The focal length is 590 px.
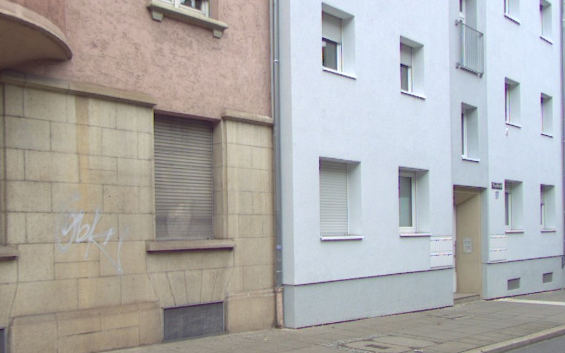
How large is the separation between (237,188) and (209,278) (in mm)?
1542

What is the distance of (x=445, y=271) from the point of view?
46.8ft

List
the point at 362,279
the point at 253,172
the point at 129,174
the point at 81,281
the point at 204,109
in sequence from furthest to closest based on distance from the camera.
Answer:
the point at 362,279 > the point at 253,172 > the point at 204,109 > the point at 129,174 > the point at 81,281

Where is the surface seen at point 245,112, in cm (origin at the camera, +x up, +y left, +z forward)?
(100, 62, 975)

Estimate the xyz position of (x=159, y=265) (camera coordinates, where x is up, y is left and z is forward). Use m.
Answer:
(-1.22, 1.76, 8.24)

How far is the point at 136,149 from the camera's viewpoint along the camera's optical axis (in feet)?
26.4

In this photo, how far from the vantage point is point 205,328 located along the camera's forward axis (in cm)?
887

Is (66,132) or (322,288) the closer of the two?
(66,132)

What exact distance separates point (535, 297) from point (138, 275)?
12.1 meters

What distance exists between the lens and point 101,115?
7658 millimetres

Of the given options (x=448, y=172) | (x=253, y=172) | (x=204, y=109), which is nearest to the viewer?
(x=204, y=109)

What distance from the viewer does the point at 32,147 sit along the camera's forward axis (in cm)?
680

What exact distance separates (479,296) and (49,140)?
12.4 meters

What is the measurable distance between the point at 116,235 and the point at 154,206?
30.9 inches

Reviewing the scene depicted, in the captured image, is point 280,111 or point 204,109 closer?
point 204,109

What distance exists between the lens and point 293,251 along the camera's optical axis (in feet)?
33.1

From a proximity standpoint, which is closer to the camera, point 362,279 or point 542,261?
point 362,279

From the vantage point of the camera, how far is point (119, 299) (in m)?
7.60

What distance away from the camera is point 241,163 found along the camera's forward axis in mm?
9746

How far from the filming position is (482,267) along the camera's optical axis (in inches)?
641

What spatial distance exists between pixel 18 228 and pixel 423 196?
32.1ft

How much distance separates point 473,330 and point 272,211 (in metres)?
3.86

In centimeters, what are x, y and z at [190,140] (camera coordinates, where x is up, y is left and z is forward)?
(54, 145, 921)
